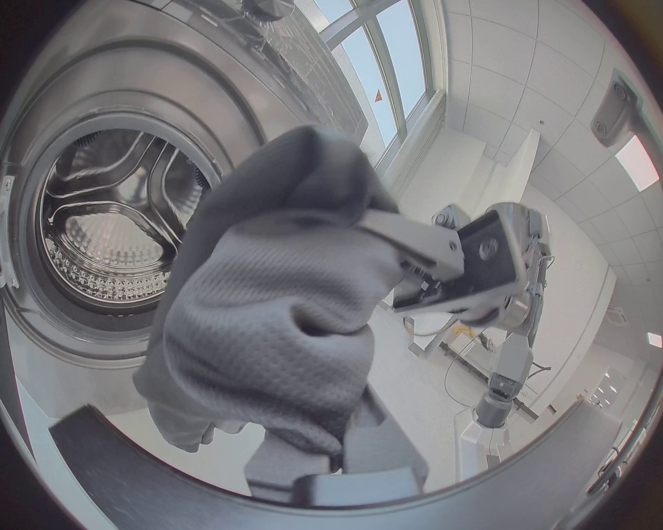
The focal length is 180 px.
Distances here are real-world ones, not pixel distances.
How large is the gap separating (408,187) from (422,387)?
2332mm

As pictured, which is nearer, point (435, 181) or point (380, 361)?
point (380, 361)

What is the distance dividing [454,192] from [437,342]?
1.90m

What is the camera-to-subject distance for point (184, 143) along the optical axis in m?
0.13

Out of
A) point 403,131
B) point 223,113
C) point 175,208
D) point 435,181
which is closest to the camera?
point 223,113

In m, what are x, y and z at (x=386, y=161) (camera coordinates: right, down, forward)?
(0.643, -1.186, 1.835)

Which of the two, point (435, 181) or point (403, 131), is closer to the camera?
point (403, 131)

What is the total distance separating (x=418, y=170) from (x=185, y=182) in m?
2.65

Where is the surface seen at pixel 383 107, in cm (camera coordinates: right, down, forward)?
(49.8, -149.5, 131.4)

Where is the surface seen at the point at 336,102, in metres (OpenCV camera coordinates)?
(0.008, -0.260, 0.226)

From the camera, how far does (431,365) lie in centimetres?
149.9

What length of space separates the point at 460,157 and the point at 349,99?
8.924 feet

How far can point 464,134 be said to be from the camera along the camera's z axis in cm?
185.0

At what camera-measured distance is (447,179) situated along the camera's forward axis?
6.632ft

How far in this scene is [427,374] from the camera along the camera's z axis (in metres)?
1.31

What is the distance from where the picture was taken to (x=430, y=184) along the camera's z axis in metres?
2.11

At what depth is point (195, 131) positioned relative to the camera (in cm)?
13.8

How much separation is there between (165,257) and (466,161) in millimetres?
3136

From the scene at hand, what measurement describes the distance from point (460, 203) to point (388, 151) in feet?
3.84

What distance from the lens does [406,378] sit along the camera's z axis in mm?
1148

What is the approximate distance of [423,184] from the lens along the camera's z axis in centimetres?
214.8

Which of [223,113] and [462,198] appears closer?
[223,113]

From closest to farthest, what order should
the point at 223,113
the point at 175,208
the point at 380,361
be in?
the point at 223,113
the point at 175,208
the point at 380,361
